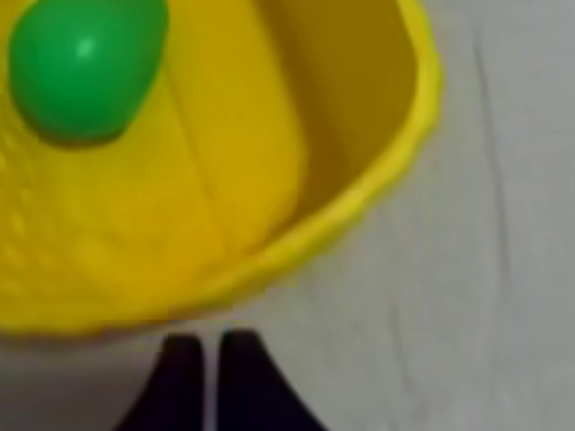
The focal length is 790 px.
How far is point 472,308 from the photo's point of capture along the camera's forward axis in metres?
0.342

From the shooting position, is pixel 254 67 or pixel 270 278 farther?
pixel 254 67

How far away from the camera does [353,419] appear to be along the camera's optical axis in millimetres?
333

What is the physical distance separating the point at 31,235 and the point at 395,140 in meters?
0.174

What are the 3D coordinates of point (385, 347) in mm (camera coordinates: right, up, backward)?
(44, -58, -340)

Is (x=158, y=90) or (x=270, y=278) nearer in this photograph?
(x=270, y=278)

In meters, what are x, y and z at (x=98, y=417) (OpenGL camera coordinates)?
(-0.084, -0.092, -0.339)

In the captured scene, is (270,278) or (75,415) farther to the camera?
(75,415)

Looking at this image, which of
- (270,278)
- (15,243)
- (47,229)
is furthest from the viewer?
(47,229)

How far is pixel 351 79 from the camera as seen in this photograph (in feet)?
1.011

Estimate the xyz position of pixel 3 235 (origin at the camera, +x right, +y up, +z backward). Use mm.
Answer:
(-116, -9, -305)

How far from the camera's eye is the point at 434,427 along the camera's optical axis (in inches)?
12.96

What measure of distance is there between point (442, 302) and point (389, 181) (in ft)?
0.401

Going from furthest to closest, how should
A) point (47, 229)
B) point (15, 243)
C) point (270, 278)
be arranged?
point (47, 229), point (15, 243), point (270, 278)

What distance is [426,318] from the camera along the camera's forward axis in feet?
1.122

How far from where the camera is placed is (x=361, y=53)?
0.957 ft

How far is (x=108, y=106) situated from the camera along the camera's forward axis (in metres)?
0.333

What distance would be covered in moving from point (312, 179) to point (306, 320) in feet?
0.209

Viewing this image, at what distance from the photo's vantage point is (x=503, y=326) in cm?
33.8

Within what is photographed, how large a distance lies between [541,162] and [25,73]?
23.7cm

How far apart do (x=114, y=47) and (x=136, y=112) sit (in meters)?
0.054

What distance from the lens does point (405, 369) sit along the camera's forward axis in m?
0.337

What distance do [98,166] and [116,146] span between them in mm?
13
